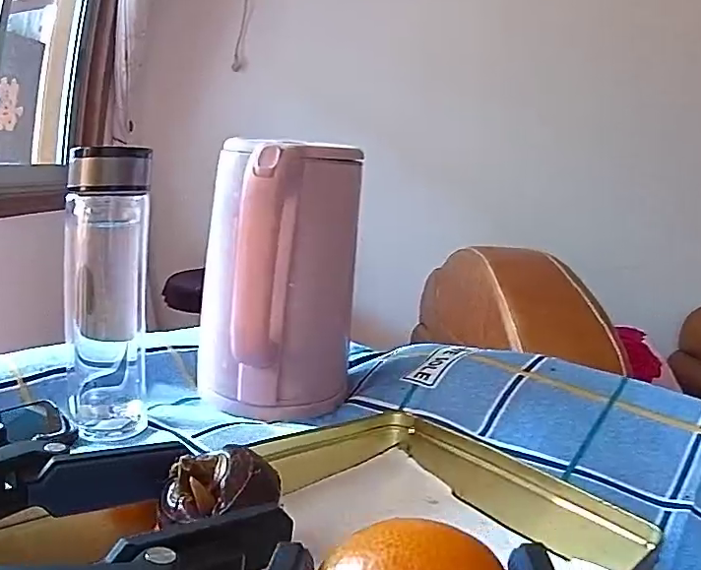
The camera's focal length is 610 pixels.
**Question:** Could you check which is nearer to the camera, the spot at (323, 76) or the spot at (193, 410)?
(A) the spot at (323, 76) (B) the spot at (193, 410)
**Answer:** B

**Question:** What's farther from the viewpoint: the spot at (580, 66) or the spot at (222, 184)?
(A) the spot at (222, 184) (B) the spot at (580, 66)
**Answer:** B

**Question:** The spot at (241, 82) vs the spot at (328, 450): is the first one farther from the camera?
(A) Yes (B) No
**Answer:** A

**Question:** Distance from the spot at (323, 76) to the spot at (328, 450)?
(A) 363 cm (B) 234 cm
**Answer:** B

